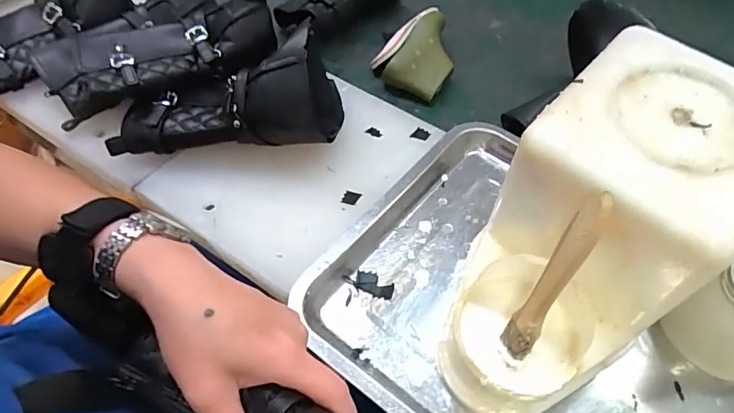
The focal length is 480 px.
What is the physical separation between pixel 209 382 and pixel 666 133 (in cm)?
29.1

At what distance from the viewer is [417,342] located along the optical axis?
37.3 cm

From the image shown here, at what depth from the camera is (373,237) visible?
0.419 m

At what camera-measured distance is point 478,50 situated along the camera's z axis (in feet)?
2.198

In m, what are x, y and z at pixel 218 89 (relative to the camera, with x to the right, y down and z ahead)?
(-0.142, -0.112, 0.469)

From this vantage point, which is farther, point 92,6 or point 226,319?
point 92,6

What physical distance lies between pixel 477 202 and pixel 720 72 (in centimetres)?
21.5

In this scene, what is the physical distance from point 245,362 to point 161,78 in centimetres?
31.1

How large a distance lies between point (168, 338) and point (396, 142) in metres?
0.311

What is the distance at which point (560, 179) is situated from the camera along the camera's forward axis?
27.9 cm

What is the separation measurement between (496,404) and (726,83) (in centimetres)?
26.0

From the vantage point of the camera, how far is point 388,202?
0.434 meters

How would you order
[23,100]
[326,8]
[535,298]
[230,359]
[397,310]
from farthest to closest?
[326,8], [23,100], [397,310], [535,298], [230,359]

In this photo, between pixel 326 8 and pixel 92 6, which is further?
pixel 326 8

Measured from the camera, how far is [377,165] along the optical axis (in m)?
0.484

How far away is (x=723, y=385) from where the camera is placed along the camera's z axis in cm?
35.9

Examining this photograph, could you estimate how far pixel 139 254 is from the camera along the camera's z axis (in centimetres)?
27.1

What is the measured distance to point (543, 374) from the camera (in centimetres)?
30.8

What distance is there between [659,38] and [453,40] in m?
0.354

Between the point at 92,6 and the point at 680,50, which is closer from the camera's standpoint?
the point at 680,50

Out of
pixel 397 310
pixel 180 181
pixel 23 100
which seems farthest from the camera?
pixel 23 100

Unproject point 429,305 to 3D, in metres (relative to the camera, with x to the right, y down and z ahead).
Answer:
(0.051, 0.081, 0.391)

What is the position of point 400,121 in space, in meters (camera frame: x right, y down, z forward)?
(0.037, -0.093, 0.523)
